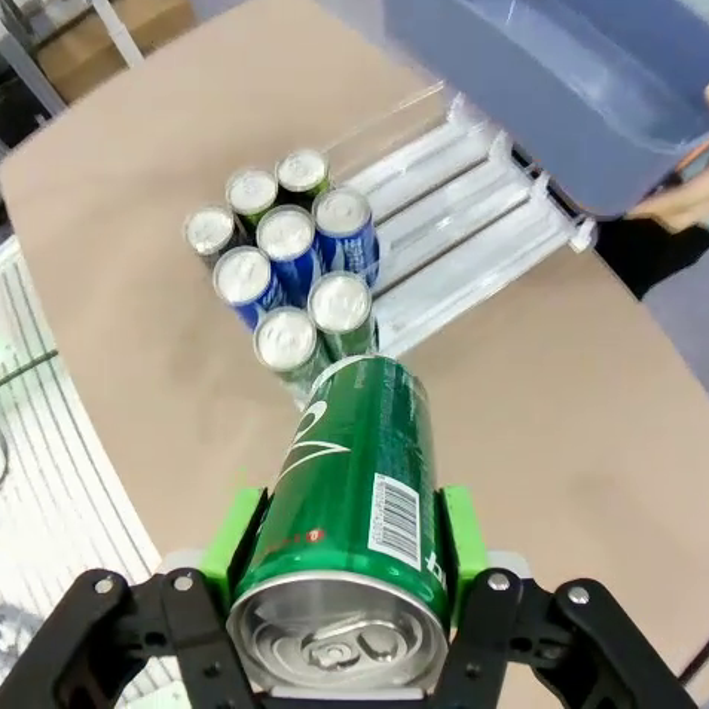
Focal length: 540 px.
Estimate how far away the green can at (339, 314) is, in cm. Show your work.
Actual span ≈ 4.6 cm
Edge pixels: (313, 320), (370, 309)
Span in the image = √((370 - 313)² + (320 - 309)²) = 58 px
Depth = focal length × actual span / span in the image = 540 × 4.6 / 58 = 42.8 cm
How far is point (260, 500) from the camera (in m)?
0.137
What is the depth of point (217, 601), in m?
0.101
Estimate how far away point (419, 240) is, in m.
0.586
